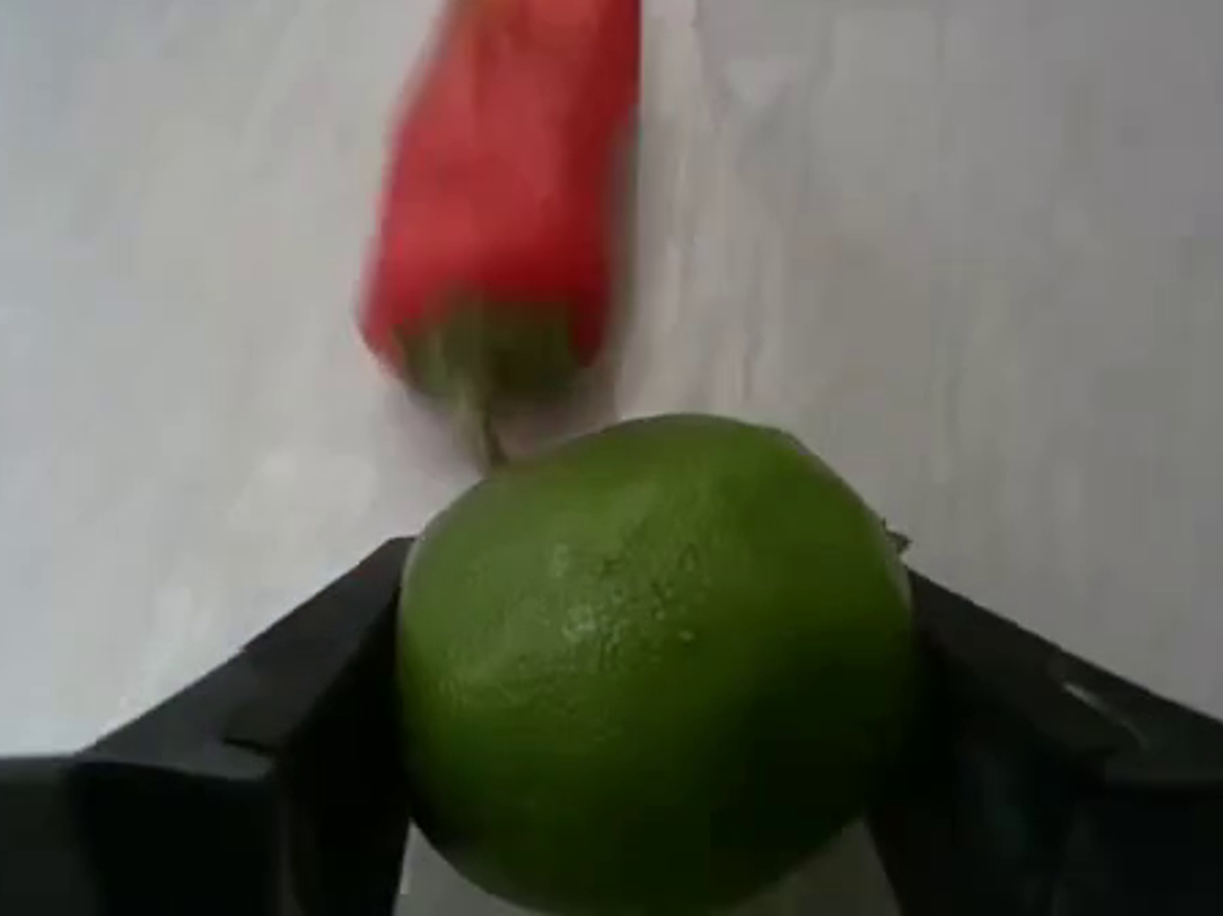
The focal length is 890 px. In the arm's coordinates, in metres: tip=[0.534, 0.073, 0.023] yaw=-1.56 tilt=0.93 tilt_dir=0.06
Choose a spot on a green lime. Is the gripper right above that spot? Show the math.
Green lime: at (651, 656)
Spot straight below the gripper: (625, 586)
Error right in the picture: about 0.001 m
Error up in the picture: about -0.020 m
Picture right, in the arm's axes = (cos(yaw), sin(yaw)) = (cos(-1.56), sin(-1.56)) = (0.011, -1.000)
Picture up, in the arm's axes = (-sin(yaw), cos(yaw)) = (1.000, 0.011)
Move = error right * picture right + error up * picture up = 0.001 * (0.011, -1.000) + (-0.020) * (1.000, 0.011) = (-0.020, -0.001) m
Target = tip + move = (0.534, 0.073) + (-0.020, -0.001) = (0.514, 0.072) m
Length of the move = sqrt((-0.020)^2 + (-0.001)^2) = 0.02002 m
Lined up (within 0.02 m)? 0.02002 >= 0.02, so no
